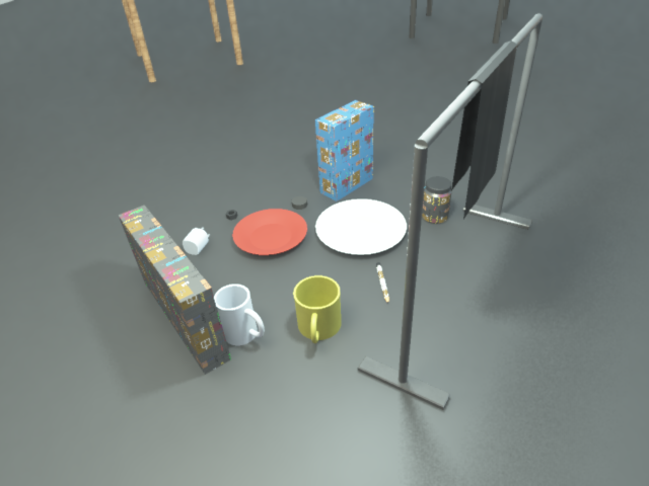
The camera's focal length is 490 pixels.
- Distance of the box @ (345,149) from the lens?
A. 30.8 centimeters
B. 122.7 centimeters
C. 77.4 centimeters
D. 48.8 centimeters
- B.
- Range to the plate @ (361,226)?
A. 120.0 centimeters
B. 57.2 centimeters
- A.
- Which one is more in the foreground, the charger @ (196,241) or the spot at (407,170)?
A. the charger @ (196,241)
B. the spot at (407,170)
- A.
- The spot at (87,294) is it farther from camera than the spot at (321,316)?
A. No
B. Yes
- B.
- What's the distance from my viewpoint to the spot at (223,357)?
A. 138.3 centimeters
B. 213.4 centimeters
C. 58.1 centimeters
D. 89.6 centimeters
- D.
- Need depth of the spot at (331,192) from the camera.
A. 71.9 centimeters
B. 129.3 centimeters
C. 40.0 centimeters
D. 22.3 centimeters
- B.
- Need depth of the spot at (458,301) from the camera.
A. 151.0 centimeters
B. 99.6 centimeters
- B.
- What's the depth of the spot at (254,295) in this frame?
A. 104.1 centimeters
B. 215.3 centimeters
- A.
